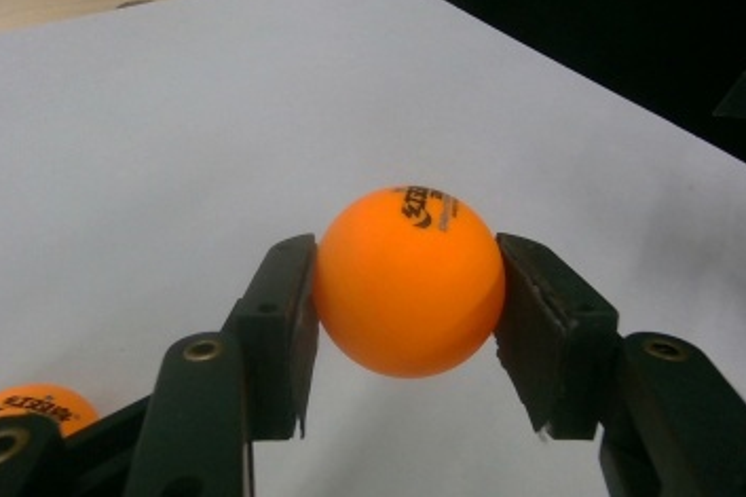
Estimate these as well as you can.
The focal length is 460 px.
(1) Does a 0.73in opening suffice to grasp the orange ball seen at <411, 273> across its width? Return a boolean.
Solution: False
